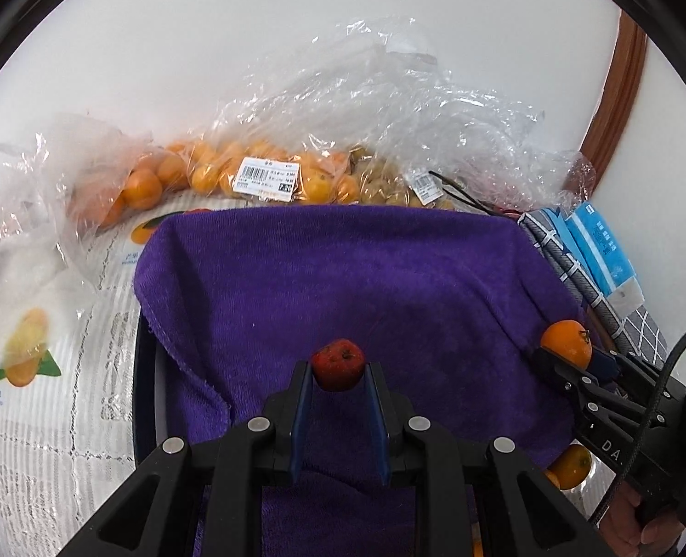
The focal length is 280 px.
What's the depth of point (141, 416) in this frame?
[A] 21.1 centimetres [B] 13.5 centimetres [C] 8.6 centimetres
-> [C]
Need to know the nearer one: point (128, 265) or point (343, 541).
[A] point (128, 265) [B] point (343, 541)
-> [B]
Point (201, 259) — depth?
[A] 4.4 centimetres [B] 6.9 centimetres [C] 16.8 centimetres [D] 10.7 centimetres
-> [C]
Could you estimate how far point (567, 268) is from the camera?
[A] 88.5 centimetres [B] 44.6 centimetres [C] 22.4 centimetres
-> [C]
